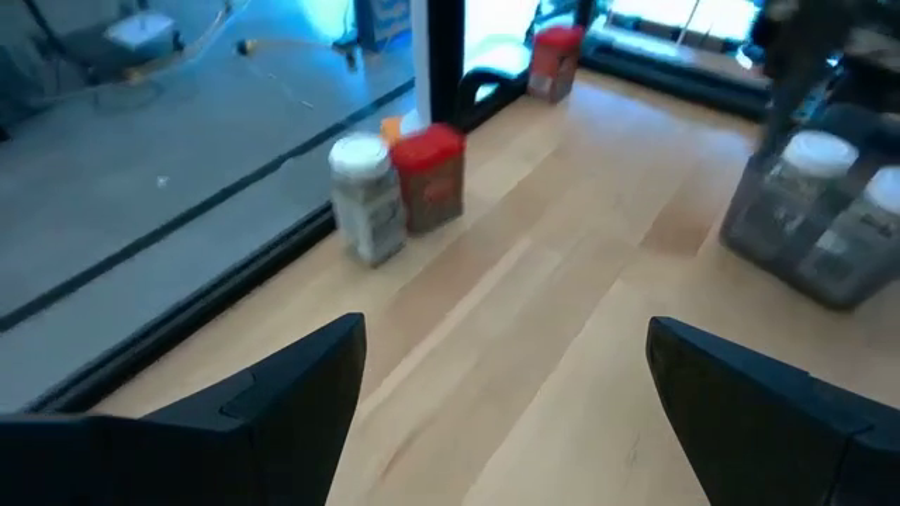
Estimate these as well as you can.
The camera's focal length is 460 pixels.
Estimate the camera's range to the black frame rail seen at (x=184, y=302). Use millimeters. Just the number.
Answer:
358
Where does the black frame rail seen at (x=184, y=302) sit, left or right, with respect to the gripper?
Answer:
left
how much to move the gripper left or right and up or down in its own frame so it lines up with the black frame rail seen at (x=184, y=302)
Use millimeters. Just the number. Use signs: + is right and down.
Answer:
(-224, 101)
